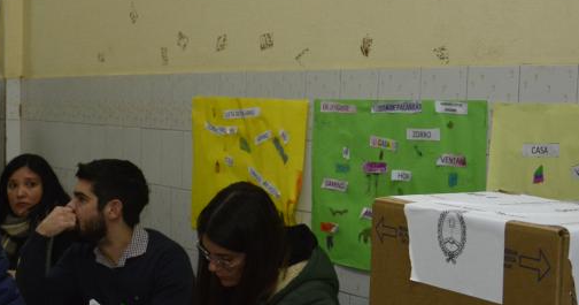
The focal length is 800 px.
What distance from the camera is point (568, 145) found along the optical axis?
1929 mm

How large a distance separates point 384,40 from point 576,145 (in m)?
0.64

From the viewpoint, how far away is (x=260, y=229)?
6.92ft

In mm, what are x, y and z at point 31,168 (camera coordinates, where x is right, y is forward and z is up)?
(-1181, 3560, -77)

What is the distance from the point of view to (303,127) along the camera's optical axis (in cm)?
257

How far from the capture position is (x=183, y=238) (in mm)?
3099

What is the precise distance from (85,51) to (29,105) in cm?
65

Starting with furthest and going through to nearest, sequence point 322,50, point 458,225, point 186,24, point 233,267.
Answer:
1. point 186,24
2. point 322,50
3. point 233,267
4. point 458,225

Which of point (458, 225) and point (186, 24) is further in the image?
point (186, 24)

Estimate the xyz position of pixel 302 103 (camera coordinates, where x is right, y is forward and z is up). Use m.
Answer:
(0.04, 2.57, 0.16)

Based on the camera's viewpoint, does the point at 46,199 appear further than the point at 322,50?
Yes

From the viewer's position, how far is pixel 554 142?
77.0 inches

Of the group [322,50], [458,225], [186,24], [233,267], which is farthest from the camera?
[186,24]

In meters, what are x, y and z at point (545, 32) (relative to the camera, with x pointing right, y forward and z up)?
(0.60, 2.00, 0.29)

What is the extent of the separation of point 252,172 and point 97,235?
0.58 metres

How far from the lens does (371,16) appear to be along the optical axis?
2.37 meters

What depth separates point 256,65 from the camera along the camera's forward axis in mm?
2778

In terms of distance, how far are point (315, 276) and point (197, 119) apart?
1051 mm

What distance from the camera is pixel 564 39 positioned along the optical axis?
6.43ft

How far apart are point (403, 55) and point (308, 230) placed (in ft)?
1.82

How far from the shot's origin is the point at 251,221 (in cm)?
210

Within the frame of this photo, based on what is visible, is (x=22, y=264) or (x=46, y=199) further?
(x=46, y=199)

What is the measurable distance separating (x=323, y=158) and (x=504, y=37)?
0.69m
